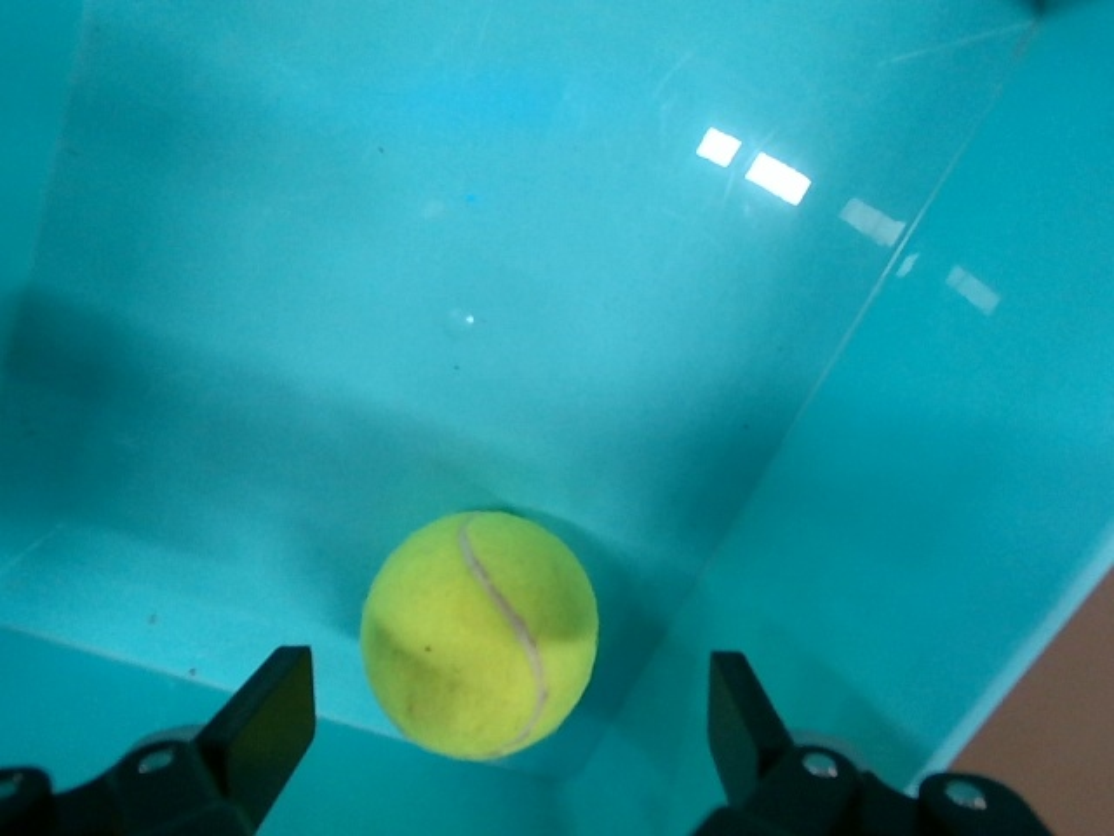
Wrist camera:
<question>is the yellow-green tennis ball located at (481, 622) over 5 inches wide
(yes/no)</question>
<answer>No.</answer>
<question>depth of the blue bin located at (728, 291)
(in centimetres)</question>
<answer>19.1 centimetres.</answer>
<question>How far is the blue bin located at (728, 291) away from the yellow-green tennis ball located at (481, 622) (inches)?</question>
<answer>4.4 inches.</answer>
